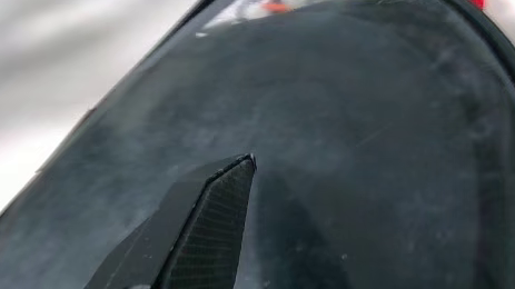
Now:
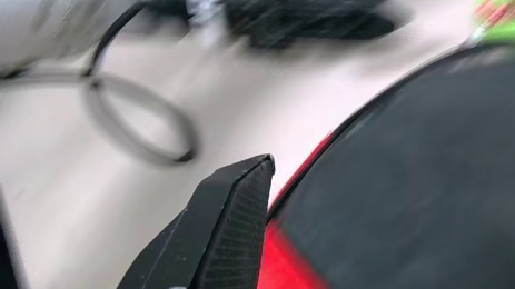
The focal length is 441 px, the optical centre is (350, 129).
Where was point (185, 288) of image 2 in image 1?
on the gripper
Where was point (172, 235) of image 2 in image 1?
on the gripper
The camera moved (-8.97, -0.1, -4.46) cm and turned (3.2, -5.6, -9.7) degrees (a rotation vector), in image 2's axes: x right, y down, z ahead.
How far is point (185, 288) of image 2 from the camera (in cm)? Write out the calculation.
Same point in image 1: it moves with the camera, so can't triangulate
Depth by eye: about 6.0 cm
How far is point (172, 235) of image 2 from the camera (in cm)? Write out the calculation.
Same point in image 1: it moves with the camera, so can't triangulate
Depth by eye: about 6.8 cm
